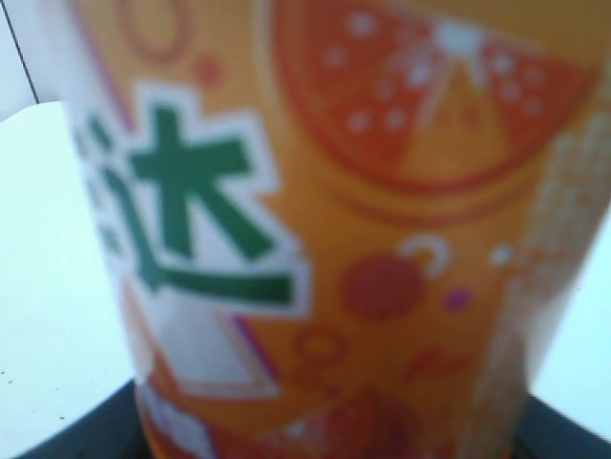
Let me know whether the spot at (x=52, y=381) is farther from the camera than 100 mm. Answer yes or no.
Yes
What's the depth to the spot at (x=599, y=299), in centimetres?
24.4 cm
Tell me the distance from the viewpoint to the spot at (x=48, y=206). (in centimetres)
38.1 cm
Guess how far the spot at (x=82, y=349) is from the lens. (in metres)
0.242 m
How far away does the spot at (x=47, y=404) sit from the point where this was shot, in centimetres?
21.3 cm
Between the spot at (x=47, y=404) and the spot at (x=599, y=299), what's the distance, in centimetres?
27.2 cm
